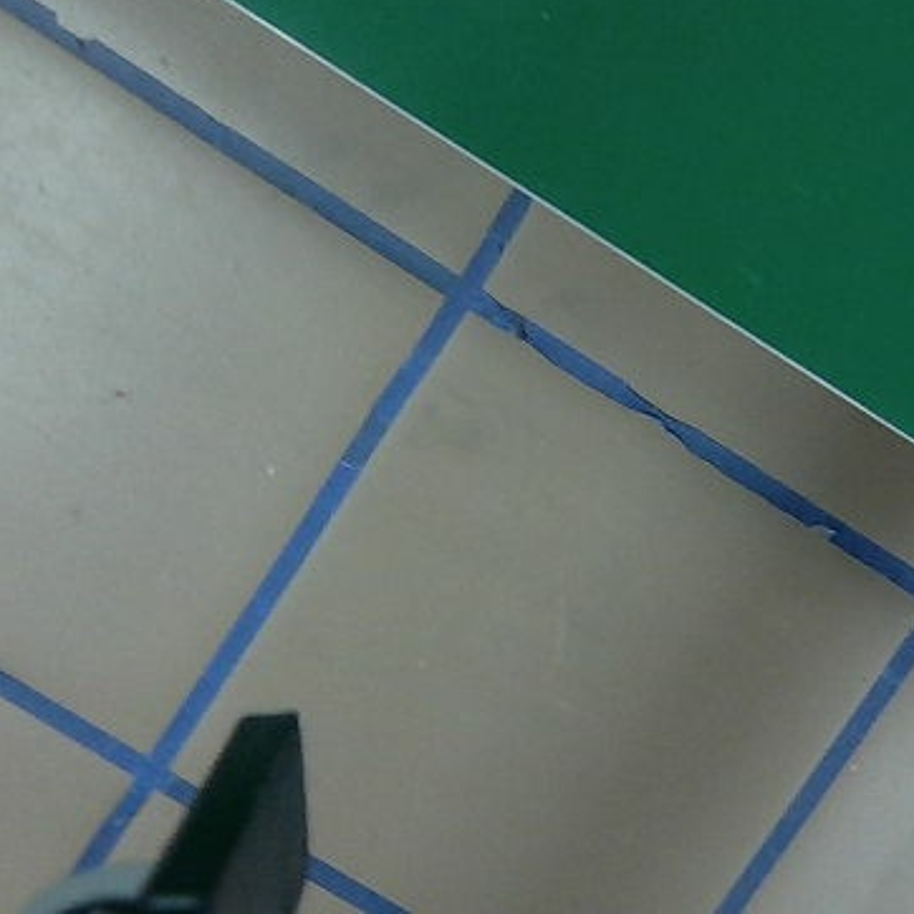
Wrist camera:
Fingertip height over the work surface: 31.7 centimeters
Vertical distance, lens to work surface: 47.1 centimeters
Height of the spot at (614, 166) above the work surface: 7.0 centimeters
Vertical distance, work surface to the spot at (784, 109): 6.9 centimeters
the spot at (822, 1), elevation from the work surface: 6.8 centimeters
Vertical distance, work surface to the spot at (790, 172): 7.0 centimeters
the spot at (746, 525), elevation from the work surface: 0.0 centimeters
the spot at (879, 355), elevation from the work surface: 7.2 centimeters
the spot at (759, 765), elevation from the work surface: 0.0 centimeters
